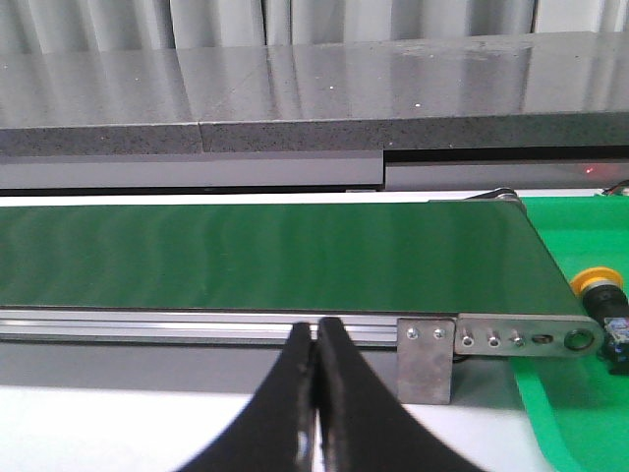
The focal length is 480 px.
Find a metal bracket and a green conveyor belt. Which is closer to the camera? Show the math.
Metal bracket: pixel (424, 360), depth: about 29.8 cm
Green conveyor belt: pixel (264, 255), depth: about 35.5 cm
Comparison: 29.8 < 35.5
Closer to the camera: metal bracket
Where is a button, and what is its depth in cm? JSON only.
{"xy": [601, 287], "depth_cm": 35.5}
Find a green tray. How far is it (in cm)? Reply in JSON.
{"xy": [579, 394], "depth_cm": 31.1}
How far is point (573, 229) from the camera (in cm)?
48.4
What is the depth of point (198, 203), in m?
0.609
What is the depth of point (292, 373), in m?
0.087
